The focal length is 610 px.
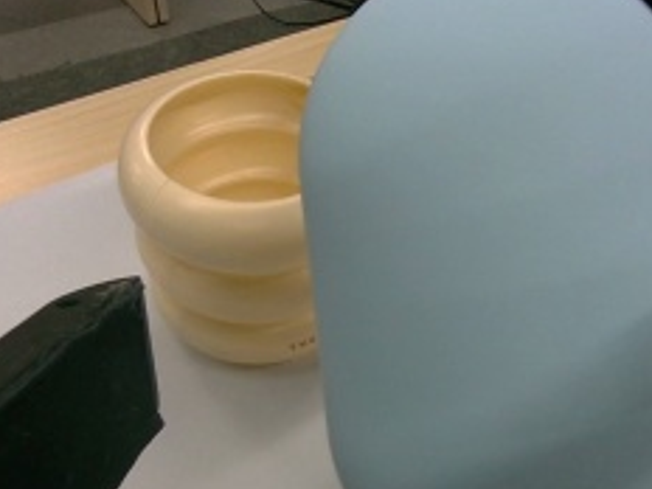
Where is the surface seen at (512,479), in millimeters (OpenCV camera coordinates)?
(33, 42, 105)

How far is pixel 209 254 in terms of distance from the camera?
22.2cm

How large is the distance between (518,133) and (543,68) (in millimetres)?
12

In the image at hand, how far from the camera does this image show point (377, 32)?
0.348 ft

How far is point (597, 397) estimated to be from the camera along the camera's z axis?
3.99 inches

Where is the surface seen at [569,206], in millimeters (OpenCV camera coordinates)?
(41, -6, 99)

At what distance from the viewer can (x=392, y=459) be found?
0.110 meters

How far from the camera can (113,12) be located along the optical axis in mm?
1840

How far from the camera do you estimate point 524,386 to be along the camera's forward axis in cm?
10.1

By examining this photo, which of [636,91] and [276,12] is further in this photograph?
[276,12]

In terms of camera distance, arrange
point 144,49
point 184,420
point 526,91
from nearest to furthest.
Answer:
point 526,91
point 184,420
point 144,49

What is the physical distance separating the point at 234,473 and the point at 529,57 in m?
0.212

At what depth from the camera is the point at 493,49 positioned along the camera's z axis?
0.100 meters

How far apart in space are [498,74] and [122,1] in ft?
6.604

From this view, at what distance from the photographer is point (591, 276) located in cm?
9.9

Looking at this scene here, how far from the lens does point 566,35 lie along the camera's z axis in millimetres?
100

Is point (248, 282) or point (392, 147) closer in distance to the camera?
point (392, 147)

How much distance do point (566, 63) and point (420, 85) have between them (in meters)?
0.025

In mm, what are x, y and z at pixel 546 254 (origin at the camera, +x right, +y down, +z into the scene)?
(37, 2, 99)

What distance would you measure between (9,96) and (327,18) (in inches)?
35.20

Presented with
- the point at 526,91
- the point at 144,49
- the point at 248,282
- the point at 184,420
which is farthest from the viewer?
the point at 144,49

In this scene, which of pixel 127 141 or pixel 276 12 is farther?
pixel 276 12

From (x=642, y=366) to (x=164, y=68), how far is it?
1.696 m
